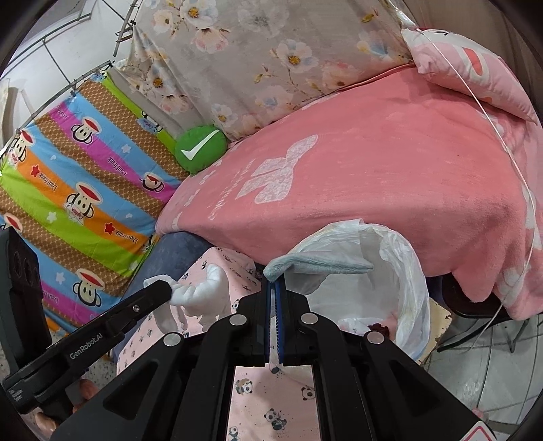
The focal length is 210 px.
Q: The surface at x=316, y=133 is how far from the surface at x=359, y=173?
A: Roughly 28.8 cm in a straight line.
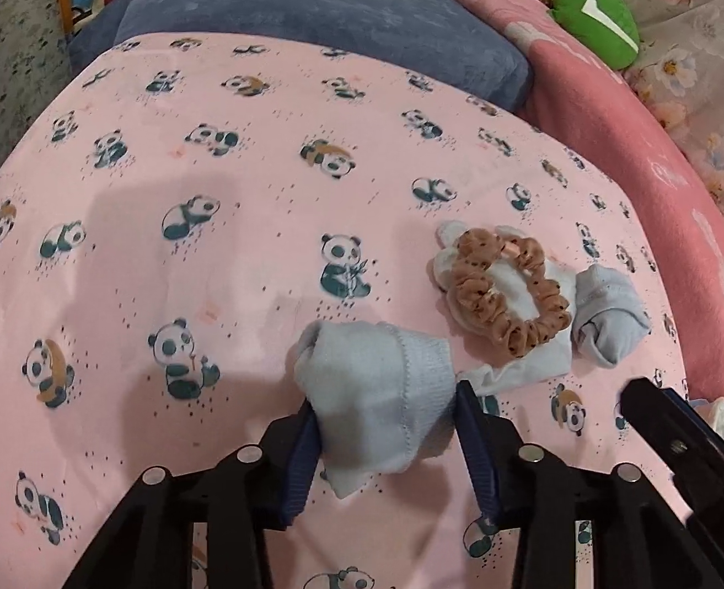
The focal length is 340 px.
Q: The surface at x=653, y=367 is how far from the surface at x=284, y=185?
A: Roughly 33.5 cm in a straight line.
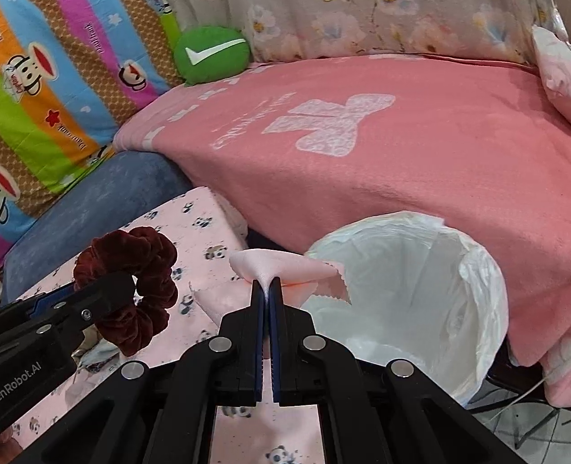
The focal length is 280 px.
Q: The surface at x=408, y=396 is how far from the surface at x=257, y=454?
A: Roughly 22.4 cm in a straight line.
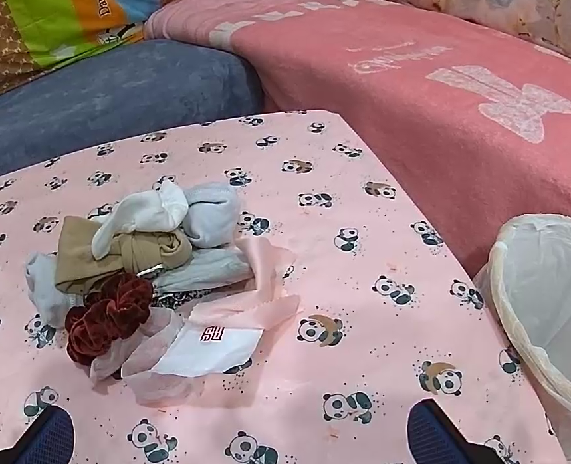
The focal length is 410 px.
Q: The surface at x=54, y=318 is how far from the surface at x=546, y=199?
A: Roughly 55.4 cm in a straight line.
